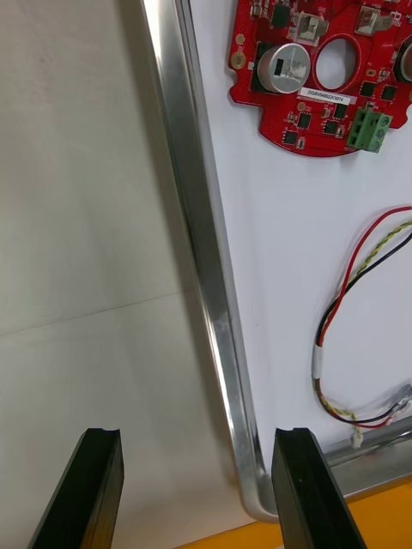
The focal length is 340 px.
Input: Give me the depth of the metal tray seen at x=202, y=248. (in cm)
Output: Approximately 15.1 centimetres.
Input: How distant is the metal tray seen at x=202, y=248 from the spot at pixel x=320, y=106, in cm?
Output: About 8.1 centimetres, straight-line.
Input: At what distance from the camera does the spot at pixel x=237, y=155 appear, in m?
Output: Its depth is about 0.155 metres.
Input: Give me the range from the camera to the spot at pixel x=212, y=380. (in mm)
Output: Somewhere near 204 millimetres.
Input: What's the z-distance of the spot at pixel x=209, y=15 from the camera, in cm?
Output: It's about 13.1 centimetres away.
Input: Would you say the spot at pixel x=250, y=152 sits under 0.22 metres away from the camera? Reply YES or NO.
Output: YES
